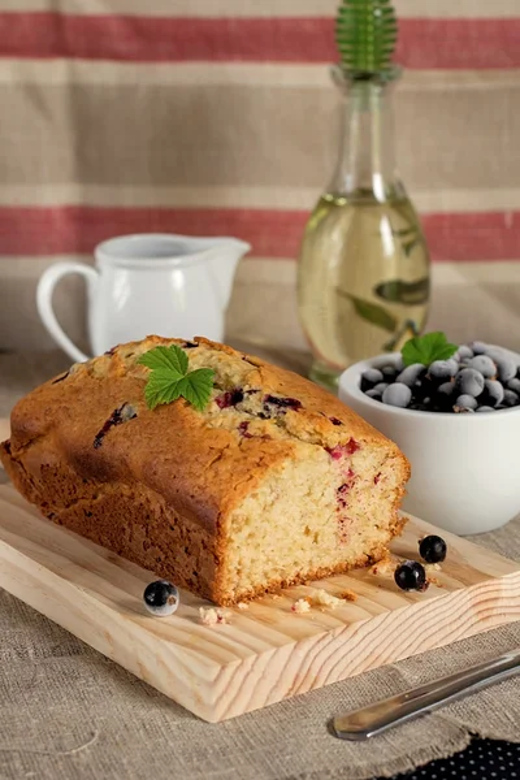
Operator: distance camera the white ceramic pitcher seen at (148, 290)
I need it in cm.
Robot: About 118.0 cm from the camera.
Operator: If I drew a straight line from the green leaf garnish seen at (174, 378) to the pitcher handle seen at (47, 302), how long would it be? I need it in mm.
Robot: 245 mm or so.
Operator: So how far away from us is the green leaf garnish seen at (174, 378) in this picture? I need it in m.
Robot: The camera is 0.989 m from the green leaf garnish seen at (174, 378).
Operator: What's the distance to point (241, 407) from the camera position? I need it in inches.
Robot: That's 38.4 in.
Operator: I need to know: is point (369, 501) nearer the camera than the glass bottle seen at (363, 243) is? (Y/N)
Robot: Y
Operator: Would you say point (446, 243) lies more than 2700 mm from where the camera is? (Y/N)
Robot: N
